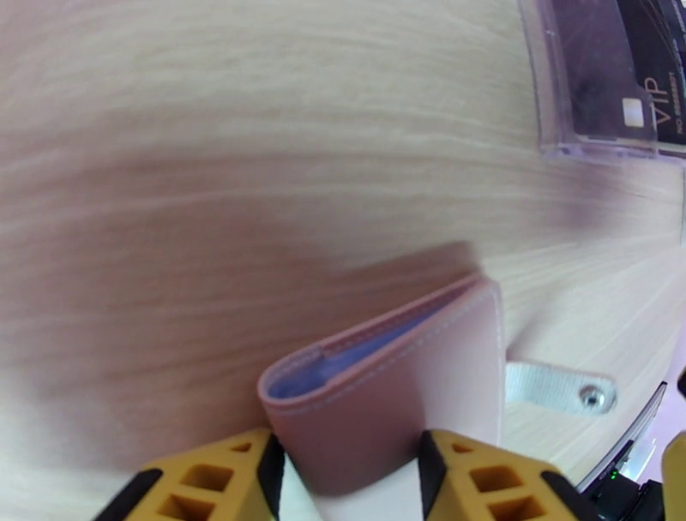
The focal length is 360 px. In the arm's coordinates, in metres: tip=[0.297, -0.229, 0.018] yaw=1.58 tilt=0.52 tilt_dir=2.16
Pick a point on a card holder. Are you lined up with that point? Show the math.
Card holder: at (386, 386)
Going straight down, the gripper lands at: (353, 444)
Gap right in the picture ≈ 0.005 m
Gap up in the picture ≈ 0.021 m
Picture right, in the arm's axes = (cos(yaw), sin(yaw)) = (cos(1.58), sin(1.58)) = (-0.009, 1.000)
Picture up, in the arm's axes = (-sin(yaw), cos(yaw)) = (-1.000, -0.009)
Move = gap right × picture right + gap up × picture up = 0.005 × (-0.009, 1.000) + 0.021 × (-1.000, -0.009) = (-0.021, 0.005) m
New position = tip + move = (0.297, -0.229) + (-0.021, 0.005) = (0.276, -0.224) m
Distance to move = √((-0.021)² + 0.005²) = 0.022 m
Lined up (within 0.02 m)? 0.022 ≥ 0.02, so no
